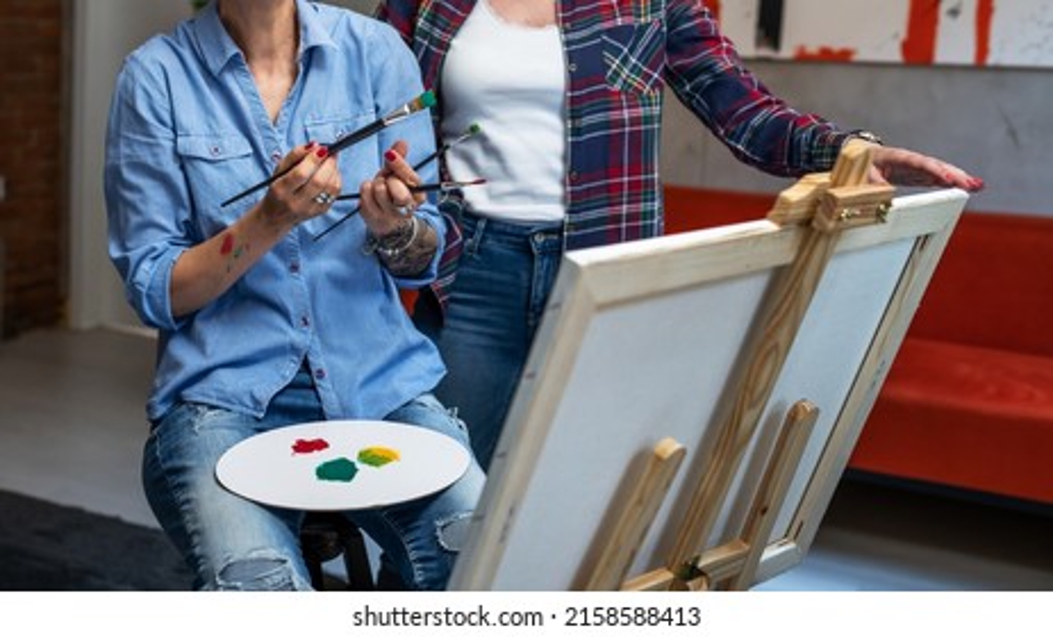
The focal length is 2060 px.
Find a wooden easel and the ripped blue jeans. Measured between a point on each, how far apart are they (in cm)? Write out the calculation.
Wooden easel: pixel (749, 406), depth: about 239.7 cm
Ripped blue jeans: pixel (271, 533), depth: about 257.3 cm
Difference in the image plane: about 60.1 cm
Depth difference = 257.3 - 239.7 = 17.6 cm
Total distance = sqrt(difference in the image plane^2 + depth difference^2) = sqrt(60.1^2 + 17.6^2) = 62.6 cm
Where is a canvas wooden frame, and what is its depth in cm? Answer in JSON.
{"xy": [683, 381], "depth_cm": 229.3}
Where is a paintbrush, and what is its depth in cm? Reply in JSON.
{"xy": [351, 137], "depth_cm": 258.9}
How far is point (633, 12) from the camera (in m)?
3.13
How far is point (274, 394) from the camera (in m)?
2.78
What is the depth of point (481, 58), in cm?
305.9
